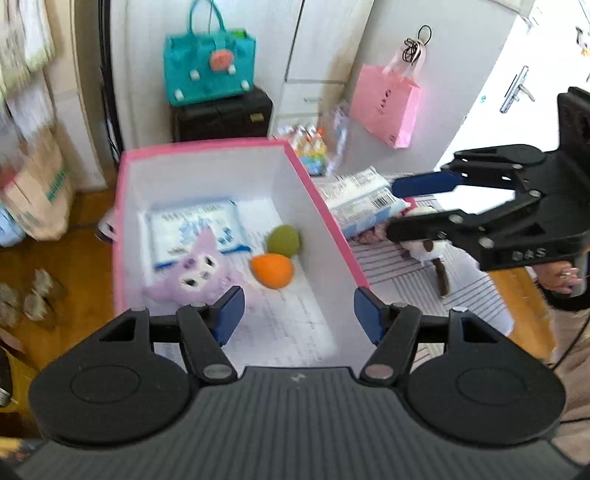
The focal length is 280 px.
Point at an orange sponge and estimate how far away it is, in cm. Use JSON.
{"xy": [272, 270], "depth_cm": 30.8}
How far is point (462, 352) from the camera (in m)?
0.061
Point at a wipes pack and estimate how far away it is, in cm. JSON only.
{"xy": [195, 229], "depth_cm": 33.6}
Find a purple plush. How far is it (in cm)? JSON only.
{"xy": [195, 273], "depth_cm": 27.3}
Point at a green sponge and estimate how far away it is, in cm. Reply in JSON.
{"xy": [283, 241], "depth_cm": 32.6}
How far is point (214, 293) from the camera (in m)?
0.269
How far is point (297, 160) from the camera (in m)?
0.322
